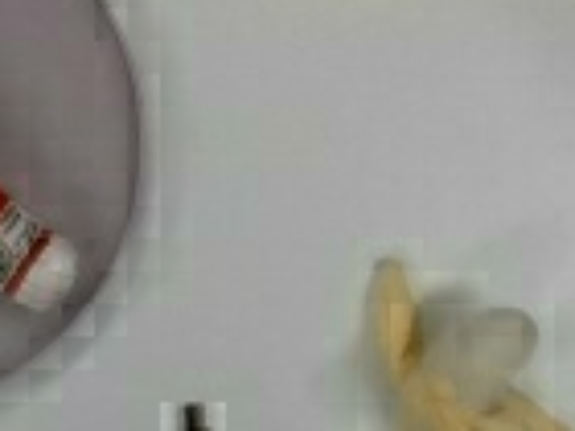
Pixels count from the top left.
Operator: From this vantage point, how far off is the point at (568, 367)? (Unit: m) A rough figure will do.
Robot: 0.61 m
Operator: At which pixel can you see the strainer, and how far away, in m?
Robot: I don't see any strainer in this image.
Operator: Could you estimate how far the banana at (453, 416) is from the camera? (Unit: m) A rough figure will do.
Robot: 0.60 m
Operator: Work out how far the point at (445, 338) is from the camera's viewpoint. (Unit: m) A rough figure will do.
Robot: 0.60 m
